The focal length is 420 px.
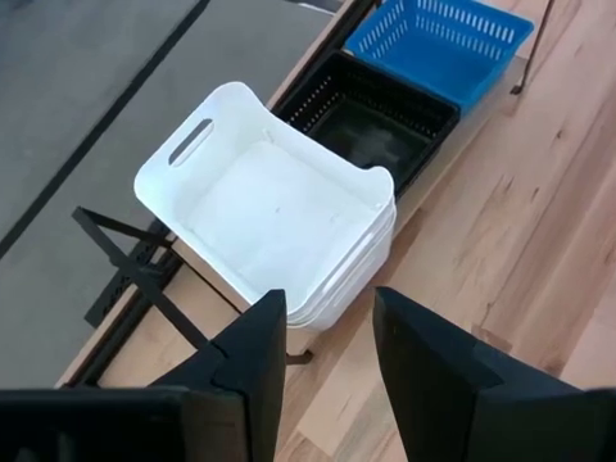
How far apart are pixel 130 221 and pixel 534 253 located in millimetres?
1527

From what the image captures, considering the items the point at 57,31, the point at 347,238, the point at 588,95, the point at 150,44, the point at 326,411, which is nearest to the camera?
the point at 347,238

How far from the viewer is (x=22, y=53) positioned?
7.363 ft

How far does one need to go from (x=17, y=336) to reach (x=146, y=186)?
1616mm

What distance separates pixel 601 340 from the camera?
38.6 centimetres

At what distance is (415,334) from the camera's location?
0.079 meters

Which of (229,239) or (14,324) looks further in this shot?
(14,324)

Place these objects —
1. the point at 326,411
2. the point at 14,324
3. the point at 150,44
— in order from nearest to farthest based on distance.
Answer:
1. the point at 326,411
2. the point at 14,324
3. the point at 150,44

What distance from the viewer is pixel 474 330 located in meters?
0.413

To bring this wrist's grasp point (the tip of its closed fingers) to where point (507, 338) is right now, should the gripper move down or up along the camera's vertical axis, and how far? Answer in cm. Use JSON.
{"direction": "down", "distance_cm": 8.3}

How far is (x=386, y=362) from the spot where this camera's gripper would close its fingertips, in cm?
2.2

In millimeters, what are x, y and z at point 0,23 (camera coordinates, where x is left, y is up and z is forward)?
(1846, 1245, 2404)

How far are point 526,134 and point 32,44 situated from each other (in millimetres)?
2688

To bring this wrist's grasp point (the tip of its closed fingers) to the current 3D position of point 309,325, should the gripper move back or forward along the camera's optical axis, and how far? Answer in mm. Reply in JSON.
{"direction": "forward", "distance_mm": 221}

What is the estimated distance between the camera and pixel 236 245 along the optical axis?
40.1 centimetres

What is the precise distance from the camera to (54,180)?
1.820m

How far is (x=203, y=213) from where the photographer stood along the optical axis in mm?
418

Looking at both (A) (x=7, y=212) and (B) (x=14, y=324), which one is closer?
(B) (x=14, y=324)

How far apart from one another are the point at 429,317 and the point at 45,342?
5.905 ft

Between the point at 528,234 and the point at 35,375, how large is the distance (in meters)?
1.696

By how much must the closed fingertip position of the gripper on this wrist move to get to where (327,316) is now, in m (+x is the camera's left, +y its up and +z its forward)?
(-0.011, -0.052, 0.242)

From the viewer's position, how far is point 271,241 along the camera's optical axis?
1.294 feet

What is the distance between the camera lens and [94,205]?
1706 millimetres

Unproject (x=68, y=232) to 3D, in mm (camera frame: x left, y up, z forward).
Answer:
(1001, -8, 1687)

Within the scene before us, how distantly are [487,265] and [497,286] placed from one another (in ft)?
0.079

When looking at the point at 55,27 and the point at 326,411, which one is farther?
the point at 55,27

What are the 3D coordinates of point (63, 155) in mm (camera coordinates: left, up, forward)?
(1131, 347, 1866)
